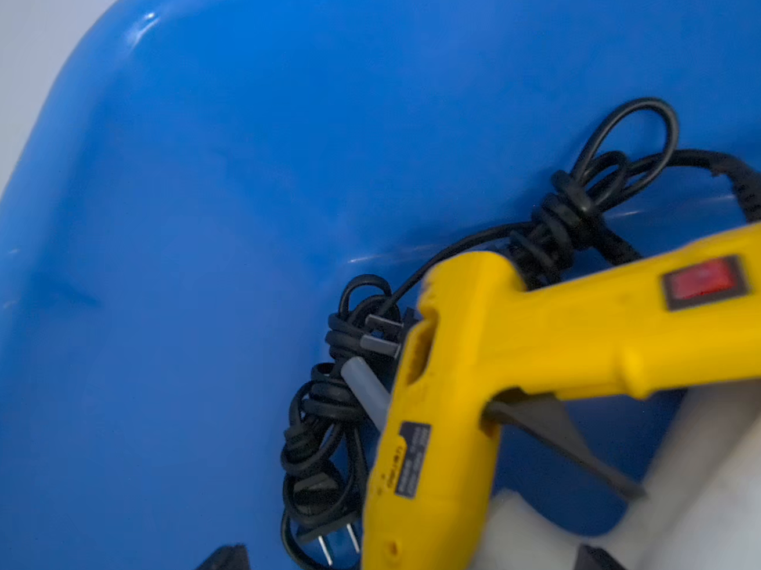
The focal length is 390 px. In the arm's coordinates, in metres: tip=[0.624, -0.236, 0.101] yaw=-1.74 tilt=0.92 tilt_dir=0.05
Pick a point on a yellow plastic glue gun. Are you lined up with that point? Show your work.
Yellow plastic glue gun: at (538, 330)
Spot straight below the gripper: (403, 552)
Gap right in the image ≈ 0.037 m
Gap up in the image ≈ 0.043 m
Image right, in the arm's axes = (cos(yaw), sin(yaw)) = (cos(-1.74), sin(-1.74)) = (-0.168, -0.986)
Image up, in the arm's axes = (-sin(yaw), cos(yaw)) = (0.986, -0.168)
Move = gap right × image right + gap up × image up = 0.037 × (-0.168, -0.986) + 0.043 × (0.986, -0.168) = (0.036, -0.044) m
New position = tip + move = (0.624, -0.236) + (0.036, -0.044) = (0.660, -0.280) m
Distance to move = √(0.036² + (-0.044)²) = 0.057 m
Lined up (within 0.02 m)? 0.057 ≥ 0.02, so no
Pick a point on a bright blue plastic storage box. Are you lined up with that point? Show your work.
Bright blue plastic storage box: at (146, 257)
Spot straight below the gripper: (403, 552)
Gap right in the image ≈ -0.072 m
Gap up in the image ≈ 0.075 m
Image right, in the arm's axes = (cos(yaw), sin(yaw)) = (cos(-1.74), sin(-1.74)) = (-0.168, -0.986)
Image up, in the arm's axes = (-sin(yaw), cos(yaw)) = (0.986, -0.168)
Move = gap right × image right + gap up × image up = -0.072 × (-0.168, -0.986) + 0.075 × (0.986, -0.168) = (0.086, 0.058) m
New position = tip + move = (0.624, -0.236) + (0.086, 0.058) = (0.710, -0.178) m
Distance to move = √(0.086² + 0.058²) = 0.104 m
Lined up (within 0.02 m)? 0.104 ≥ 0.02, so no
